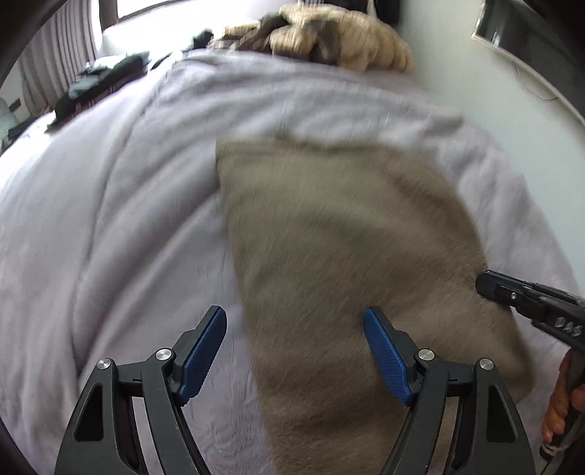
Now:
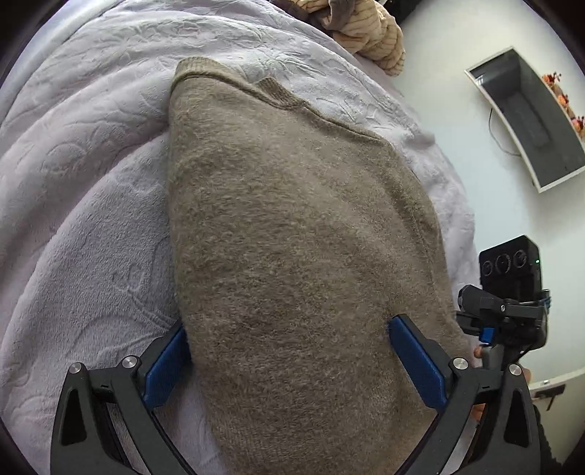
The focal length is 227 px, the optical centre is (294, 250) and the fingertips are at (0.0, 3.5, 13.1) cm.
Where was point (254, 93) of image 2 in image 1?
[268, 152]
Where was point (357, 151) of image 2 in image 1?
[357, 161]
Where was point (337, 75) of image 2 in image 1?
[341, 103]
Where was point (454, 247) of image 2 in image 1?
[502, 216]
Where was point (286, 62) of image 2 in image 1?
[293, 112]
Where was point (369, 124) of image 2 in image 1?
[382, 132]
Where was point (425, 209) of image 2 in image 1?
[432, 187]
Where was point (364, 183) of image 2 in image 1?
[363, 185]
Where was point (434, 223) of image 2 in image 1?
[445, 194]
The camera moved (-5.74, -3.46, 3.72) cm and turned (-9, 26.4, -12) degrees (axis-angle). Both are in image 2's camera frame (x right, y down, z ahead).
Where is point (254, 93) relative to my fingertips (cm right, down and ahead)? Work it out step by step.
In image 1: (268, 152)
Lens distortion: too large to triangulate
Depth by eye ≈ 11.2 cm
Right of the camera ≈ -2.4 cm
Down from the camera ≈ -9.5 cm
From the fingertips = (right, down, depth) − fingertips = (-2.4, -9.5, 11.2) − (0.0, 3.5, 13.1) = (-2.4, -13.0, -1.9) cm
Between the fingers? no
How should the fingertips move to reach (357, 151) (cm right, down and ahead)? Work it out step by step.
In image 1: (357, 161)
Lens distortion: noticeable, but triangulation still works here
Corrected for the turn = (357, 161) rotated by (9, -26.4, 12) degrees = (273, 126)
Disparity in x = 273 − 357 = -84 px
Pixels from centre = 273 − 294 = -21 px
Depth = (focal length × move right − pixels from centre × move ahead) / disparity = (227 × (-5.74) − (-21) × 3.72) / (-84) = (-1302.98 − (-78.12)) / (-84) = -1224.86 / (-84) = 14.6 cm
Right of the camera ≈ 4.5 cm
Down from the camera ≈ -7.0 cm
From the fingertips = (right, down, depth) − fingertips = (4.5, -7.0, 14.6) − (0.0, 3.5, 13.1) = (4.5, -10.5, 1.5) cm
Between the fingers? no
